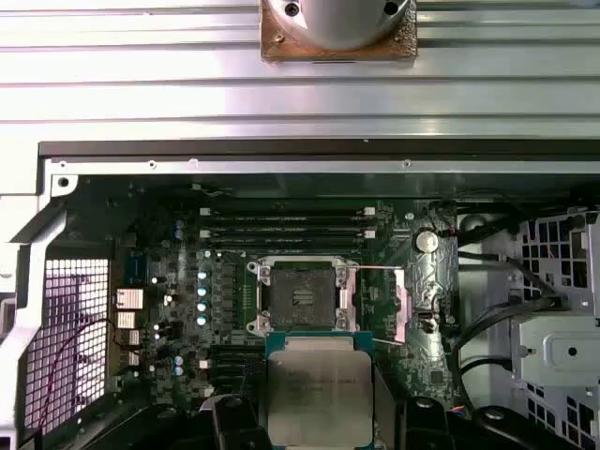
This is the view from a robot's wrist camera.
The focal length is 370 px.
| depth to the spot at pixel (465, 371) | 33.9 centimeters |
| the spot at pixel (339, 14)-the spot at pixel (40, 187) closer to camera | The spot at pixel (40, 187) |
| nearest to cam (the cpu cover at (400, 309)|the spot at pixel (534, 153)) | The spot at pixel (534, 153) |
